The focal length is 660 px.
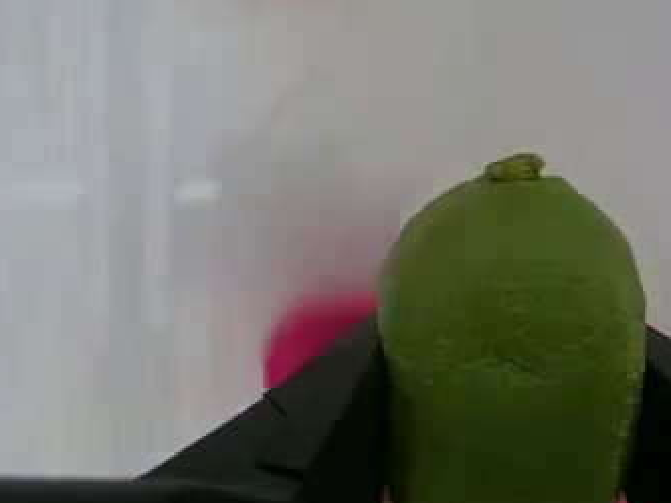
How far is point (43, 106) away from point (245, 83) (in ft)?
0.239

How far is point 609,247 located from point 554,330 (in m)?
0.014

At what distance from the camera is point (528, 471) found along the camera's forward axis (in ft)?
0.262

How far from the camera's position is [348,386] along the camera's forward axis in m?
0.078

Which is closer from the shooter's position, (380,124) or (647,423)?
(647,423)

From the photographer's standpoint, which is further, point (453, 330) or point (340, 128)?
point (340, 128)

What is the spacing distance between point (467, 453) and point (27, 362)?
0.752 feet

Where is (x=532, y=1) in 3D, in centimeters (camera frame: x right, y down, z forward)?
(8.4, -10.7, 26.7)

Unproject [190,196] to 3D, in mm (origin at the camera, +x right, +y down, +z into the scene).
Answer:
(-55, -21, 266)

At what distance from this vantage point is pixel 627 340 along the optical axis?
7.8cm

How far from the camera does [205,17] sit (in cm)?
25.9

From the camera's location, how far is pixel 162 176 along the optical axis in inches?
10.41

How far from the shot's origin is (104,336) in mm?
269

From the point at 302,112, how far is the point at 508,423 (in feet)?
0.672

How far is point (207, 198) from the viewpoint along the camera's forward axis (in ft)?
0.875

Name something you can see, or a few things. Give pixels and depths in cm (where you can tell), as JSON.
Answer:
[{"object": "pink basket", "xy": [316, 340]}, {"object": "olive-green oval fruit", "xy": [516, 356], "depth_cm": 7.8}]

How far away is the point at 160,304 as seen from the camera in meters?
0.270
